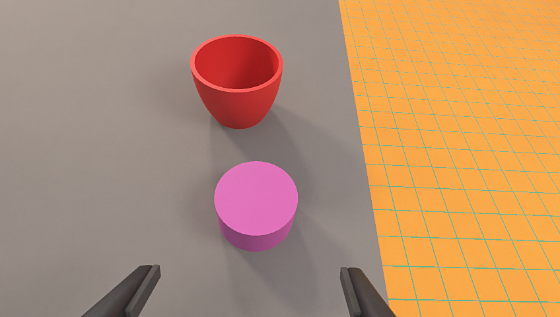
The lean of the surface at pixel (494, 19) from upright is 90 deg.
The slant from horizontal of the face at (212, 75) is 77 deg.
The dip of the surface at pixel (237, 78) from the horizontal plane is 71 deg.
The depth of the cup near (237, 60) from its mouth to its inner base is 3.6 cm.
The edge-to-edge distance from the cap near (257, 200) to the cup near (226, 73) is 3.5 cm.
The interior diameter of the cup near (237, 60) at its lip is 5.0 cm.
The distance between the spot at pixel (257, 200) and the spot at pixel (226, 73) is 10.6 cm.
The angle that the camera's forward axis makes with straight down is 36 deg.
